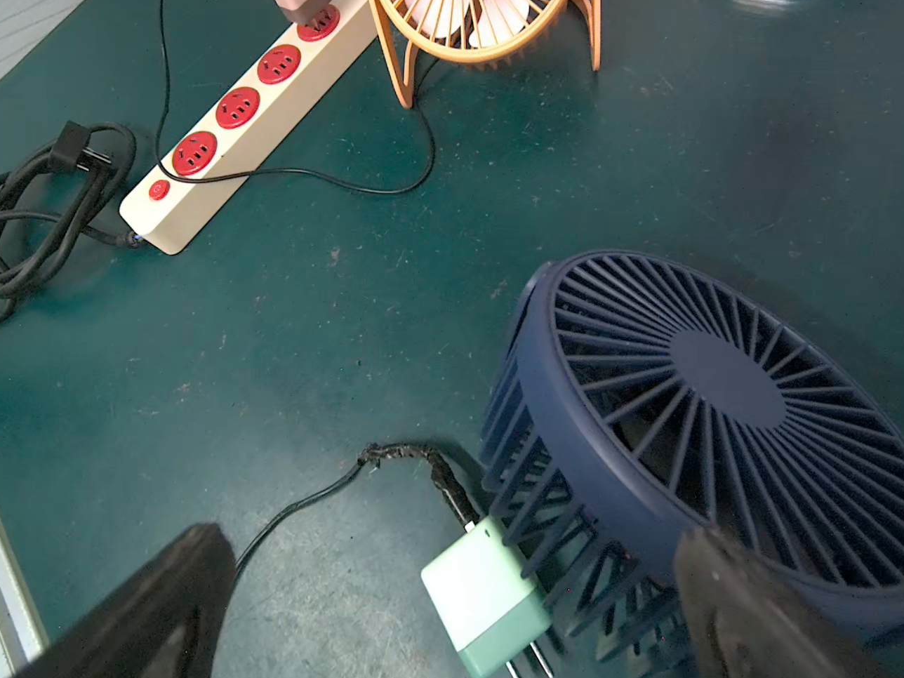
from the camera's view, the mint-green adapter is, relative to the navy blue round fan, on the left.
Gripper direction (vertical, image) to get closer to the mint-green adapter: down.
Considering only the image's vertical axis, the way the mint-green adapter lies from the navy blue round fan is down.
